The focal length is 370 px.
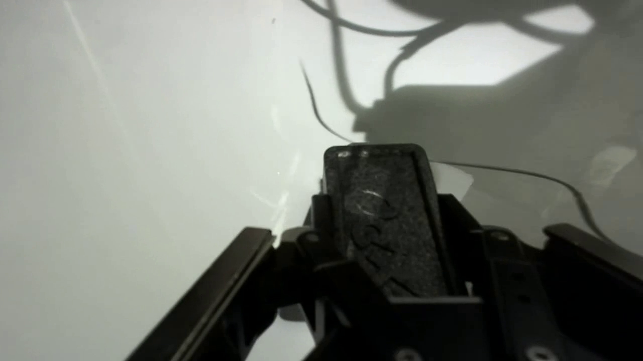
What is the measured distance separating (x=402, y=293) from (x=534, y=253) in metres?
0.046

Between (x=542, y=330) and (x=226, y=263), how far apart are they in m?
0.080

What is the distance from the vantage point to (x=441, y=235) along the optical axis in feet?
0.476

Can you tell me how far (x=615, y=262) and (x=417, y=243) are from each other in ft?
0.200

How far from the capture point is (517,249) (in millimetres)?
118

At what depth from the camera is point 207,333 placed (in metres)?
0.082

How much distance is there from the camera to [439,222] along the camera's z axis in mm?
148

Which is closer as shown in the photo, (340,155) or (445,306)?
(445,306)

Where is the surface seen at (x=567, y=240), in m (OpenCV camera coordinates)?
(0.079, 0.019, 0.118)

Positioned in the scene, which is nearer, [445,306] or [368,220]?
[445,306]

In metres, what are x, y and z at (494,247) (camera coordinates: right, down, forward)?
(0.056, 0.022, 0.118)

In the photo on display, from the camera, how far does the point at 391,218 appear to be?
0.500ft

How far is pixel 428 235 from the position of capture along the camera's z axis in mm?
148

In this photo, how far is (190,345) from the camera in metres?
0.079

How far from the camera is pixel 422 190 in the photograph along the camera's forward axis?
159mm

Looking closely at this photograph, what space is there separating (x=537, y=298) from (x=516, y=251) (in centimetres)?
2.9

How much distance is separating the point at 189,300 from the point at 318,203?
0.230ft

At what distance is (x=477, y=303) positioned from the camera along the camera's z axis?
3.81 inches

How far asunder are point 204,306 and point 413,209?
95mm

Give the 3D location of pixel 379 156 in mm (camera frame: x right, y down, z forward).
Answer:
(27, -11, 170)
